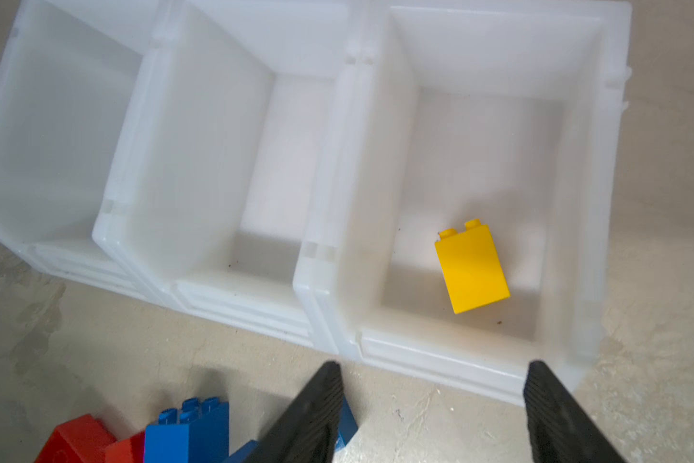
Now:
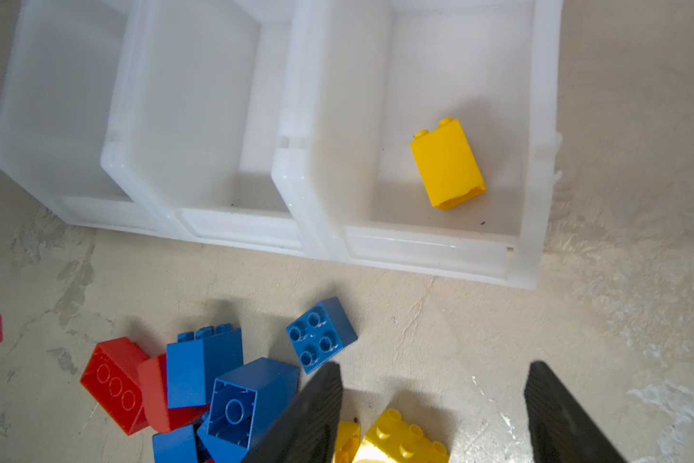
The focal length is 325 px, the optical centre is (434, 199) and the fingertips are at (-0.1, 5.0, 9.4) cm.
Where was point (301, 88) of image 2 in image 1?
[332, 192]
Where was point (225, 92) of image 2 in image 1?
[234, 148]
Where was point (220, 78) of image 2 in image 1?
[230, 135]
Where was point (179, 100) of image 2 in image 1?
[186, 163]
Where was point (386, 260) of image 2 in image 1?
[400, 363]
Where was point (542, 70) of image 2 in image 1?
[594, 222]
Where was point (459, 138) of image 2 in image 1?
[487, 245]
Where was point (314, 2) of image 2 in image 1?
[353, 99]
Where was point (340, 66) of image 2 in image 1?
[372, 163]
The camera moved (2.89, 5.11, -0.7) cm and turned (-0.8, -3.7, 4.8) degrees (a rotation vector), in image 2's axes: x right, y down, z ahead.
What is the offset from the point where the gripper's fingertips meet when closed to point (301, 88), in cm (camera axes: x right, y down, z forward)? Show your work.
Match in image 1: (332, 192)
Lens distortion: small
Without the rotation = (332, 192) rotated by (0.8, 3.7, -4.8) degrees = (354, 195)
Shift in y = 195 - 88 = 107 px
Pixels from centre = 195 - 199 = -4 px
Depth = (focal length * move down - pixels from centre * move ahead) / shift = (325 * 5.11 - (-4) * (-0.7)) / 107 = (1660.75 - 2.8) / 107 = 1657.95 / 107 = 15.5 cm
Right of the camera ≈ -6.4 cm
Down from the camera ≈ -5.0 cm
Offset = (right, down, depth) - fingertips = (-6.4, -5.0, 15.5) - (-0.1, 5.0, 9.4) = (-6.3, -10.0, 6.1) cm
Would closing now pinch that exact spot? no
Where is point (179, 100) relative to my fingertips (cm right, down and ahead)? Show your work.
Match in image 1: (186, 163)
Lens distortion: small
Without the rotation = (186, 163) rotated by (0.8, 3.7, -4.8) degrees = (215, 179)
Shift in y = 179 - 100 = 79 px
Pixels from centre = 179 - 199 = -20 px
Depth = (focal length * move down - pixels from centre * move ahead) / shift = (325 * 5.11 - (-20) * (-0.7)) / 79 = (1660.75 - 14) / 79 = 1646.75 / 79 = 20.8 cm
Right of the camera ≈ -16.3 cm
Down from the camera ≈ -6.0 cm
Offset = (right, down, depth) - fingertips = (-16.3, -6.0, 20.8) - (-0.1, 5.0, 9.4) = (-16.2, -11.0, 11.4) cm
Would closing now pinch that exact spot? no
